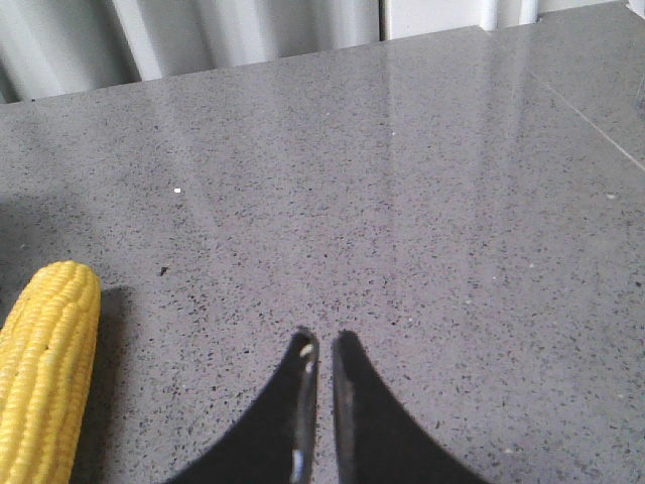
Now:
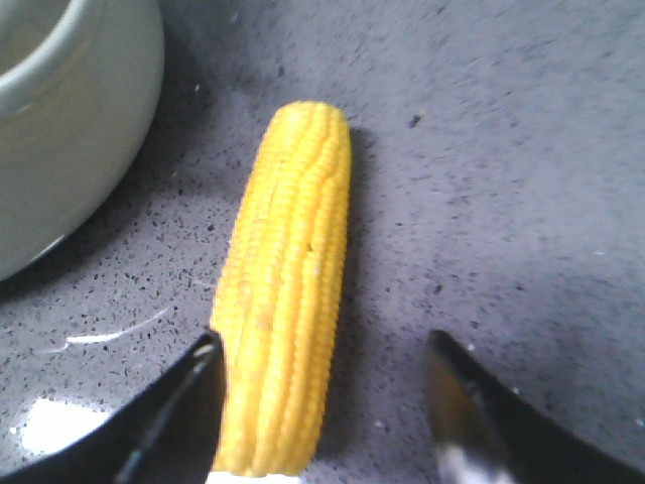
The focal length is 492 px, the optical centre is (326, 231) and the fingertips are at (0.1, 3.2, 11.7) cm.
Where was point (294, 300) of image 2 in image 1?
[28, 384]
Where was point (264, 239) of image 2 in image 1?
[6, 349]
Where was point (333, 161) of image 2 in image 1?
[75, 292]
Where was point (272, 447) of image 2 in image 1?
out of view
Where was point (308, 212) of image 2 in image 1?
[47, 324]
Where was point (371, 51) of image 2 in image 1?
[130, 240]
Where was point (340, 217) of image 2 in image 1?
[81, 328]
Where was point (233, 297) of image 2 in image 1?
out of view
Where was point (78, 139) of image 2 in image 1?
out of view
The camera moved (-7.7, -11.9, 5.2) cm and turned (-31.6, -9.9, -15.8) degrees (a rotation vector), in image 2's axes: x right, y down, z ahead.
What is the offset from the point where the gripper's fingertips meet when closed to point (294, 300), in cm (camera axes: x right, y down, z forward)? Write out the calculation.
In image 1: (28, 384)
Lens distortion: small
Corrected for the turn = (28, 384) rotated by (31.6, 9.9, 15.8) degrees = (138, 35)
Parallax in y = 35 - 300 = -265 px
Pixels from centre = 35 - 231 = -196 px
Depth = (focal length × move down - pixels from centre × move ahead) / parallax = (492 × (-11.9) - (-196) × 5.2) / (-265) = (-5854.8 - (-1019.2)) / (-265) = -4835.6 / (-265) = 18.2 cm
Right of the camera = (x - centre x) × depth / focal length = (294 - 326) × 18.2 / 492 = -1.2 cm
Down from the camera = (y - centre y) × depth / focal length = (300 - 231) × 18.2 / 492 = 2.6 cm
Offset = (right, down, depth) - fingertips = (-1.2, 2.6, 18.2) - (0.1, 3.2, 11.7) = (-1.3, -0.6, 6.5) cm
Would the fingertips close on that exact spot? no
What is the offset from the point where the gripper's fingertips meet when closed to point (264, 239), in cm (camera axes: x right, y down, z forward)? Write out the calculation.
In image 1: (6, 349)
Lens distortion: small
Corrected for the turn = (6, 349) rotated by (31.6, 9.9, 15.8) degrees = (118, -6)
Parallax in y = -6 - 239 = -245 px
Pixels from centre = -6 - 231 = -237 px
Depth = (focal length × move down - pixels from centre × move ahead) / parallax = (492 × (-11.9) - (-237) × 5.2) / (-245) = (-5854.8 - (-1232.4)) / (-245) = -4622.4 / (-245) = 18.9 cm
Right of the camera = (x - centre x) × depth / focal length = (264 - 326) × 18.9 / 492 = -2.4 cm
Down from the camera = (y - centre y) × depth / focal length = (239 - 231) × 18.9 / 492 = 0.3 cm
Offset = (right, down, depth) - fingertips = (-2.4, 0.3, 18.9) - (0.1, 3.2, 11.7) = (-2.5, -2.9, 7.2) cm
Would the fingertips close on that exact spot? no
